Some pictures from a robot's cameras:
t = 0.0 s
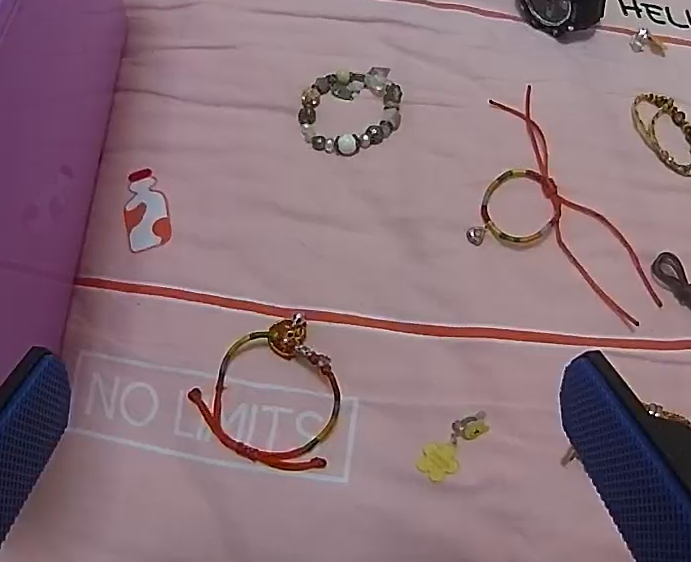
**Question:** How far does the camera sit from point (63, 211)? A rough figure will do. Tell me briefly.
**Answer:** Close to 0.30 meters.

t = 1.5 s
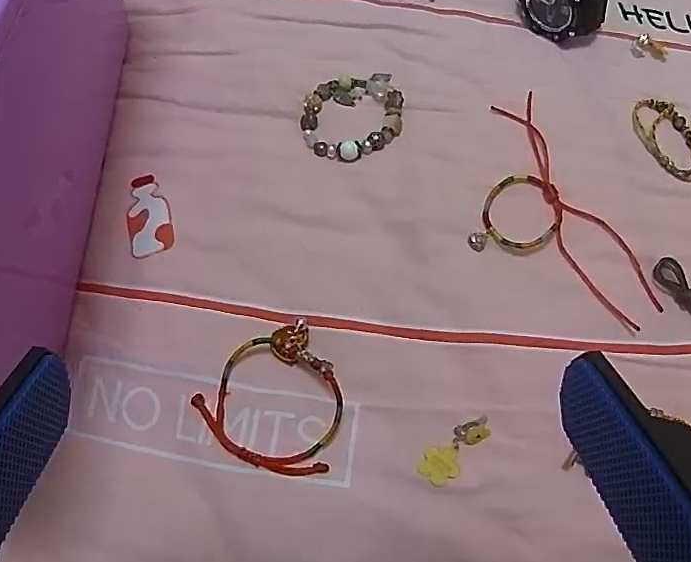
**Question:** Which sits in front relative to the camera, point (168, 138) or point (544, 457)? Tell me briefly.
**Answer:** Point (544, 457) is closest.

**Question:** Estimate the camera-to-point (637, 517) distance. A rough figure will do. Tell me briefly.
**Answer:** Depth: 0.09 meters.

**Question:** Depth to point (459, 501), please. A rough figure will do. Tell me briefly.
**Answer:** That's 0.29 meters.

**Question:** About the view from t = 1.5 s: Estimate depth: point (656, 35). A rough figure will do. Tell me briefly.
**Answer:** Approximately 0.41 meters.

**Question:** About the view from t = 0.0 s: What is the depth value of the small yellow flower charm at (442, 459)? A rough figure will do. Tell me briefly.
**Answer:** Approximately 0.30 meters.

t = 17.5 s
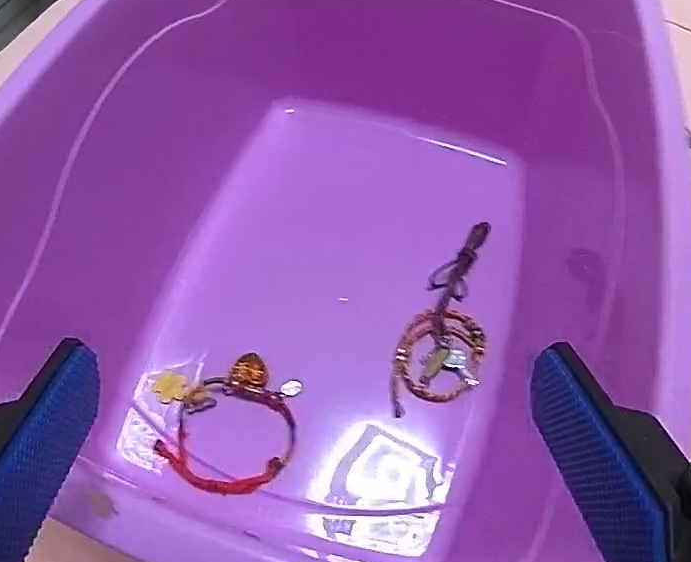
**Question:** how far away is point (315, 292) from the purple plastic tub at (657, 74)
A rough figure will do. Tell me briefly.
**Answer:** Just about 0.23 meters.

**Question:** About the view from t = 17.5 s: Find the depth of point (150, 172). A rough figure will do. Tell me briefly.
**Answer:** Roughly 0.31 meters.

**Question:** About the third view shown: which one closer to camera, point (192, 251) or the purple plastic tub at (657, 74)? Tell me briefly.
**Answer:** The purple plastic tub at (657, 74) is closer to the camera.

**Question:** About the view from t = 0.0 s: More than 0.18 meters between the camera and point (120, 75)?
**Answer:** yes

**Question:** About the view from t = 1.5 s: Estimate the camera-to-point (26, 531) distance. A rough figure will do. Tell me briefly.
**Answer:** Maybe 0.28 meters.

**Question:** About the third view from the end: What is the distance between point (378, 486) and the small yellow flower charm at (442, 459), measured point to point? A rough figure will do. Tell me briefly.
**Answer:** Best guess: 0.03 meters.

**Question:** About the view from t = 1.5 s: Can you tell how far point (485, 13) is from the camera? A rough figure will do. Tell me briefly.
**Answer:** Close to 0.41 meters.

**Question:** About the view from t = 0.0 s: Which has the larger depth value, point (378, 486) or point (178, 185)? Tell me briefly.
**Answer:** Point (178, 185) is deeper.

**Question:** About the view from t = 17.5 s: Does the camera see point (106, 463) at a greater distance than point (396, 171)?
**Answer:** no

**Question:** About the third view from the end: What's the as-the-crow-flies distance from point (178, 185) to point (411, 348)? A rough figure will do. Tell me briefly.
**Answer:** ~0.17 meters

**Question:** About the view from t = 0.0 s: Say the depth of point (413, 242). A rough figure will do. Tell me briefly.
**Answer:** Around 0.34 meters.

